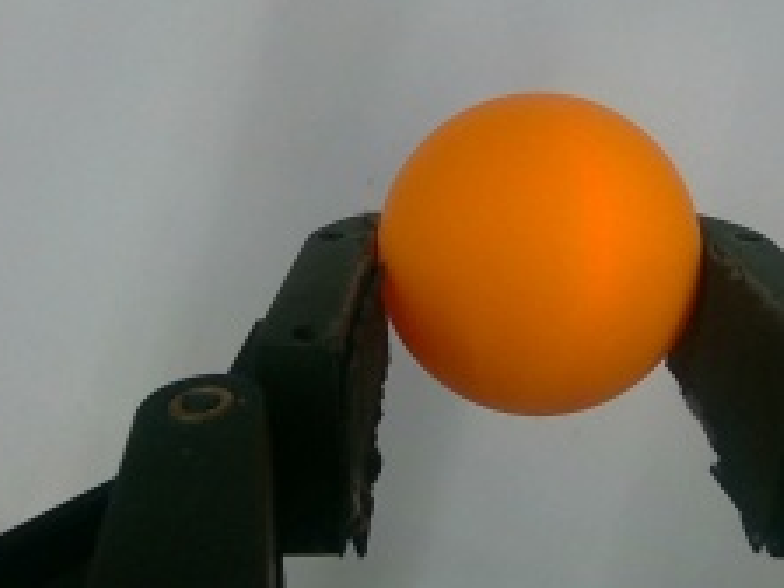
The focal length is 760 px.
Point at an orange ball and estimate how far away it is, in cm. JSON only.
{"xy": [540, 236], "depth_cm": 7.4}
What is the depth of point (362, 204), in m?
0.262
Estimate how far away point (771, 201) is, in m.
0.241
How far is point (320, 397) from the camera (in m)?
0.071
